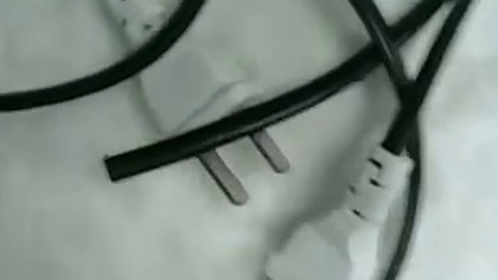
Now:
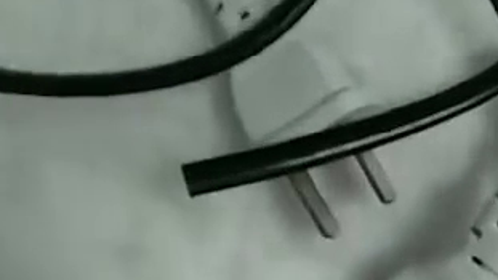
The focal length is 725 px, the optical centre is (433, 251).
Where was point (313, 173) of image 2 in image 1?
[219, 151]
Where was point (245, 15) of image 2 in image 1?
[147, 27]
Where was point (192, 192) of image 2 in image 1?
[114, 179]
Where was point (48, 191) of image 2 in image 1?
[4, 185]
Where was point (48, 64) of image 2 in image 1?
out of view
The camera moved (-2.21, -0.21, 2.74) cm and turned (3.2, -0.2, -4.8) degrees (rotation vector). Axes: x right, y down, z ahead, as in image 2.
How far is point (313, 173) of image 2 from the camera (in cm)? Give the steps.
Same point in image 1: (219, 151)
Lens distortion: small
Without the rotation = (219, 151) rotated by (-3.2, 0.2, 4.8) degrees = (231, 175)
Shift in x = 231 - 313 = -82 px
Pixels from centre = 231 - 433 = -202 px
Depth = (focal length * move right - pixels from centre * move ahead) / shift = (725 * (-2.21) - (-202) * 2.74) / (-82) = (-1602.25 - (-553.48)) / (-82) = -1048.77 / (-82) = 12.8 cm
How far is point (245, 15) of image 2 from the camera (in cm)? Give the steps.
Same point in image 1: (147, 27)
Lens distortion: small
Without the rotation = (147, 27) rotated by (-3.2, 0.2, 4.8) degrees = (172, 48)
Shift in x = 172 - 245 = -73 px
Pixels from centre = 172 - 433 = -261 px
Depth = (focal length * move right - pixels from centre * move ahead) / shift = (725 * (-2.21) - (-261) * 2.74) / (-73) = (-1602.25 - (-715.14)) / (-73) = -887.11 / (-73) = 12.2 cm
